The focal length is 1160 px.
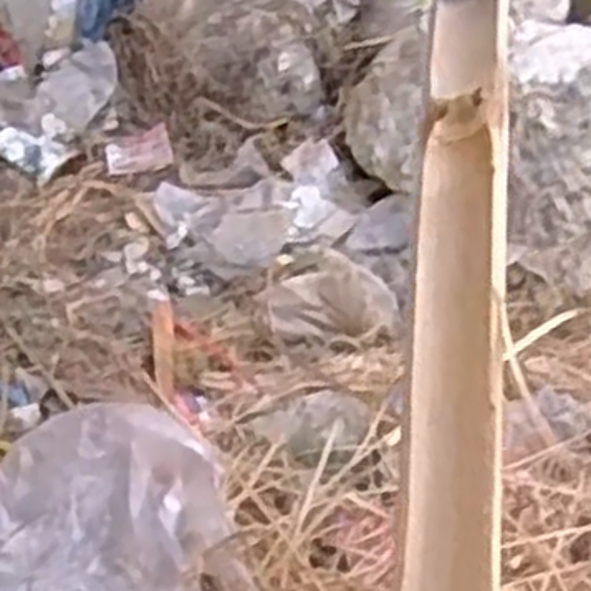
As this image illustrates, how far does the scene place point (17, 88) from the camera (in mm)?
1361

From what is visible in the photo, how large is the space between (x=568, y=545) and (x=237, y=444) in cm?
28.3

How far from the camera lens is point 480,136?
1.271 ft

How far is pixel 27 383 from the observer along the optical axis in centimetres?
102.7

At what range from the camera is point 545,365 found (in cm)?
108.8

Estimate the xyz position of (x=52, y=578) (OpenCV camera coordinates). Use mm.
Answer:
(-178, 207, 840)

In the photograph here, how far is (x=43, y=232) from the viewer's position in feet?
3.904

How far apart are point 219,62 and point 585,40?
0.392 meters

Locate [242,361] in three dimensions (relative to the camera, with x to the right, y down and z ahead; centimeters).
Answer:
(-5.0, 6.2, 108.5)

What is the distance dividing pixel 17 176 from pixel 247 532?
575mm

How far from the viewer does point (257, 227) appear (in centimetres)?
120.8

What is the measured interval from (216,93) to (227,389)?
0.385m

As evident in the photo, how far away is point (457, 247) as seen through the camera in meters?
0.370

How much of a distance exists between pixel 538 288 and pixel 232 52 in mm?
423

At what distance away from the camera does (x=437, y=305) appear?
363mm

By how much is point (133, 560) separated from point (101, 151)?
0.567m

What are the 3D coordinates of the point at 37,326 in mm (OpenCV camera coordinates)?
(-245, 30, 1085)

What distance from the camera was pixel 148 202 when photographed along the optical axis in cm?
122.6
